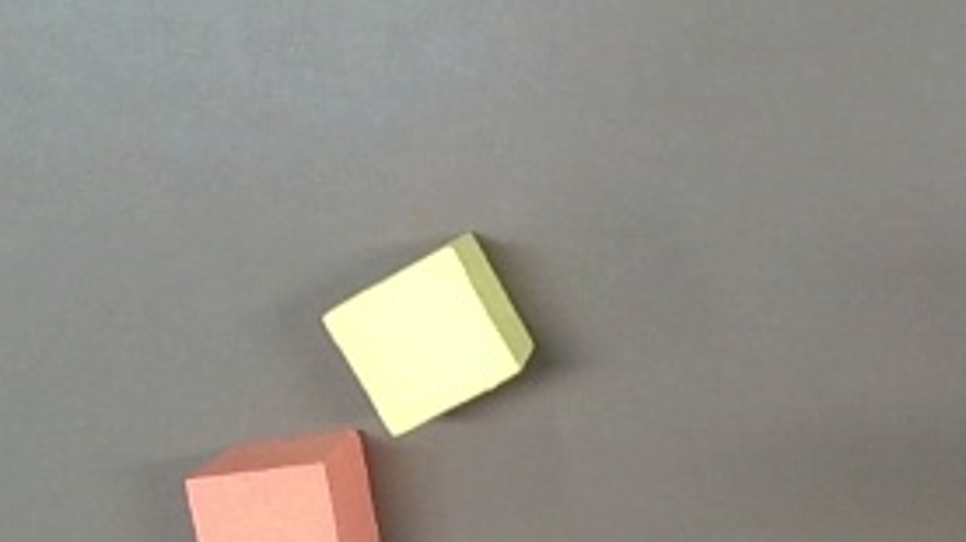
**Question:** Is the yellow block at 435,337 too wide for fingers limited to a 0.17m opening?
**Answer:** no

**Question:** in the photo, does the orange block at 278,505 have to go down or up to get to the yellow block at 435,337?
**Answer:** up

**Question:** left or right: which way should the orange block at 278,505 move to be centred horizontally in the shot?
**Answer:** right

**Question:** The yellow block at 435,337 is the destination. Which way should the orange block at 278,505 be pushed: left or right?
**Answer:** right

